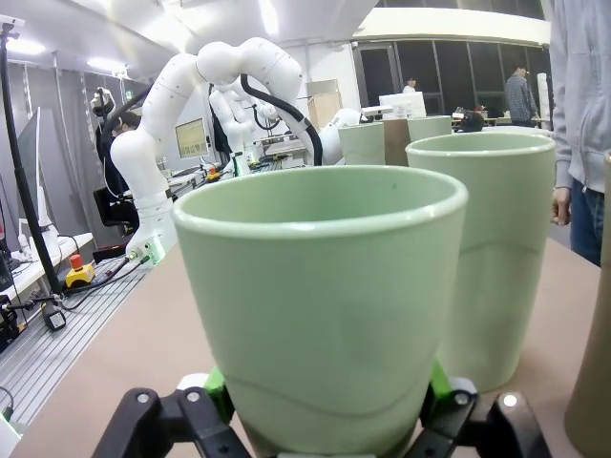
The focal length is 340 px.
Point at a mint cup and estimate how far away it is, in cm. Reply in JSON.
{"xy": [320, 305], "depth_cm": 6.0}
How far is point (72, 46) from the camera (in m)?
3.050
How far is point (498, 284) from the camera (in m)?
0.161
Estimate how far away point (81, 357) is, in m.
0.321
